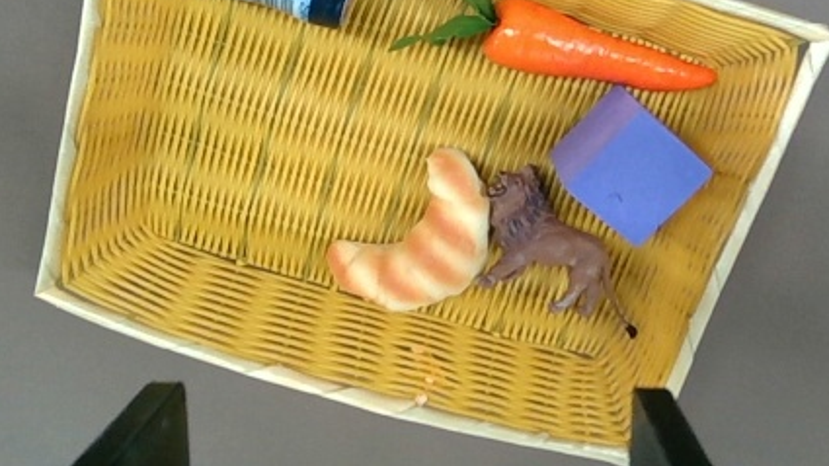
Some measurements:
(1) Is the croissant further left than the gripper is? (yes/no)
Solution: Yes.
(2) Is the yellow basket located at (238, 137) further left than the gripper is? (yes/no)
Solution: Yes.
(3) Is the brown figurine further left than the gripper is? (yes/no)
Solution: No.
(4) Is the toy carrot further left than the gripper is? (yes/no)
Solution: No.
(5) Is the purple block further left than the gripper is? (yes/no)
Solution: No.
